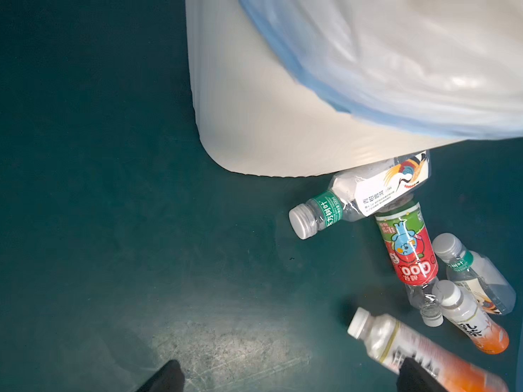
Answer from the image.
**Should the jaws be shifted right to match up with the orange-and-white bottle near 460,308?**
yes

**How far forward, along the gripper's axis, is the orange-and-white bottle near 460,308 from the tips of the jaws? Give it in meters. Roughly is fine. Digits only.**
0.23

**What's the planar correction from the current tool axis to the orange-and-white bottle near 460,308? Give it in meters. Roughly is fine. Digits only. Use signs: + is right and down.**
0.29, 0.21

